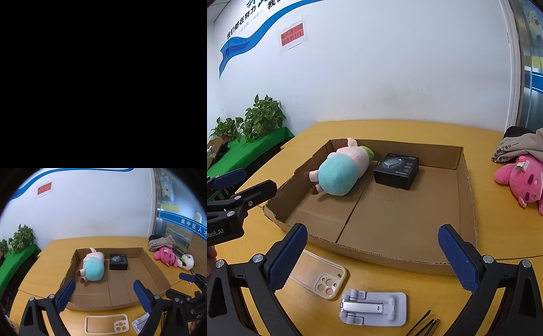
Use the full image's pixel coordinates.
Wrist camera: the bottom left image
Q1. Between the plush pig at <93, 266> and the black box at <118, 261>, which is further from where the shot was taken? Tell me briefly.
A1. Farther: the black box

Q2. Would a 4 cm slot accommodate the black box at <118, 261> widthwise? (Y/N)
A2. N

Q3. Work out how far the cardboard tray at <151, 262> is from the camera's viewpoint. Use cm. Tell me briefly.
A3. 39.1 cm from the camera.

